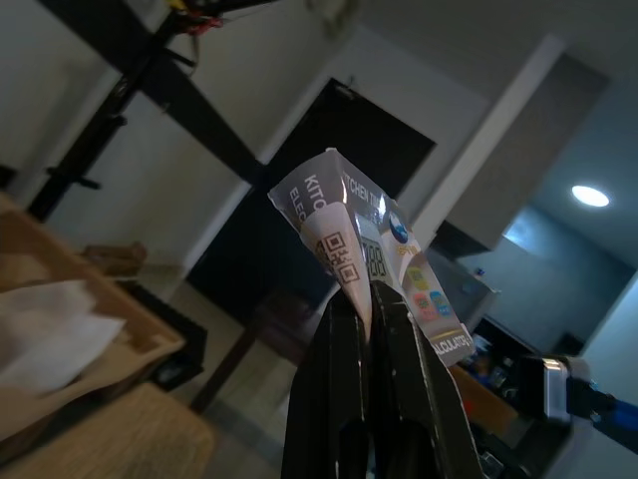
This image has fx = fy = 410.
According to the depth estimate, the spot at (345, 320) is 8.3 cm from the camera.
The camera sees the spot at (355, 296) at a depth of 9.0 cm.
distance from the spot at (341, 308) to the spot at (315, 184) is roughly 3.4 cm
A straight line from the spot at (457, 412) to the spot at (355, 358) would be 1.9 cm long.
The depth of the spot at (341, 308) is 8.6 cm.
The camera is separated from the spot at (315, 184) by 10.4 cm.
